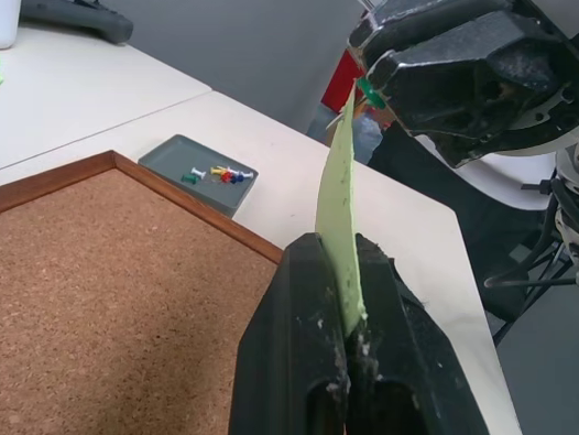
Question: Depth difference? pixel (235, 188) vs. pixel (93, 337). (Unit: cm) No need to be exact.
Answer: My estimate is 20 cm.

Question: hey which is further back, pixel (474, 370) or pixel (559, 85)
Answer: Pixel (474, 370) is the farther one.

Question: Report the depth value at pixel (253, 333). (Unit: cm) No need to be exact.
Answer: Approximately 7 cm.

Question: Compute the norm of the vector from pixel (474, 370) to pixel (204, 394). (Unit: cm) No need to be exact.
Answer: Looks like 23 cm.

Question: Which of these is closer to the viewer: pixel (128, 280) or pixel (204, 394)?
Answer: Pixel (204, 394), it seems.

